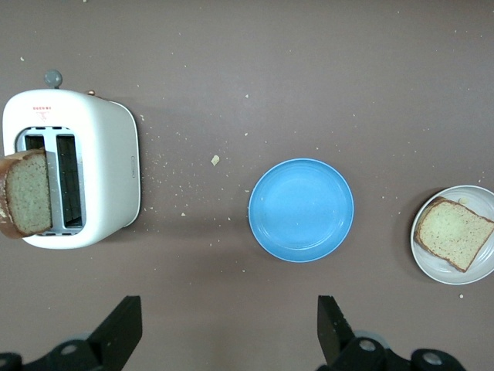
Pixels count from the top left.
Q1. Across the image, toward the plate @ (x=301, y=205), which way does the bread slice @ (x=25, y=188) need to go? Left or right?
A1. Right

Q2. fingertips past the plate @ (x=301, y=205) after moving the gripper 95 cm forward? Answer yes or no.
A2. Yes

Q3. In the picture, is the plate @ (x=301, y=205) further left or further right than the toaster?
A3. Right

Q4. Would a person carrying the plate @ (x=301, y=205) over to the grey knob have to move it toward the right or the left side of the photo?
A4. Left

